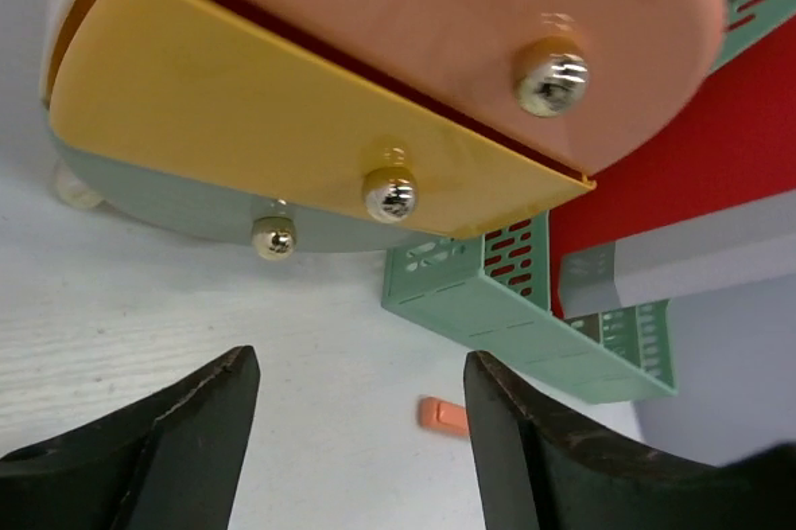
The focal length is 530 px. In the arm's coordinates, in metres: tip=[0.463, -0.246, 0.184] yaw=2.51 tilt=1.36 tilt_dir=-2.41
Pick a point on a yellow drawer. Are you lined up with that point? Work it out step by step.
Yellow drawer: at (266, 121)
Spot straight below the gripper: (142, 424)
Offset right in the image ~ -0.027 m, ignoring height (the point only appears right of the landing spot because of the viewpoint)
Offset up in the image ~ 0.081 m
Image right, in the arm's axes = (cos(yaw), sin(yaw)) = (cos(2.51), sin(2.51)) = (-0.807, 0.590)
Image up, in the arm's axes = (-sin(yaw), cos(yaw)) = (-0.590, -0.807)
Move = offset right * image right + offset up * image up = -0.027 * (-0.807, 0.590) + 0.081 * (-0.590, -0.807) = (-0.026, -0.081) m
Target = tip + move = (0.463, -0.246) + (-0.026, -0.081) = (0.437, -0.327) m
Length of the move = sqrt((-0.026)**2 + (-0.081)**2) = 0.085 m
Lined up (within 0.02 m)? 0.085 >= 0.02, so no
